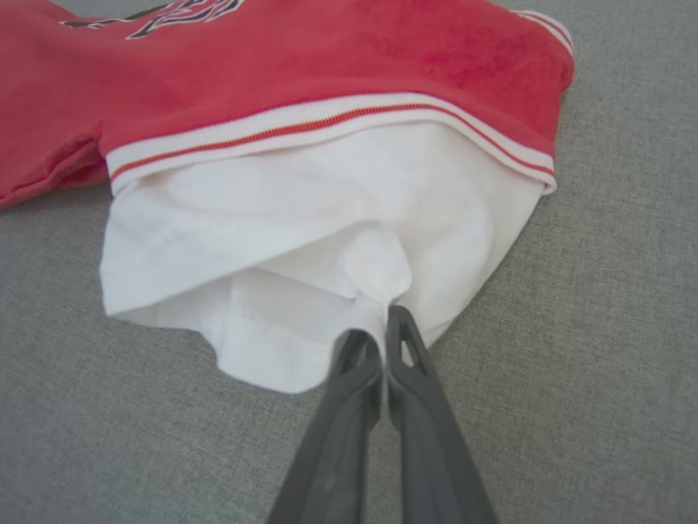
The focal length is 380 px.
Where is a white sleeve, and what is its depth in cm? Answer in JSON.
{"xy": [304, 225], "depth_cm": 10.3}
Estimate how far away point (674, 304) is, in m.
0.122
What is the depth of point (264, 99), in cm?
12.5
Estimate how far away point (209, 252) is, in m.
0.102
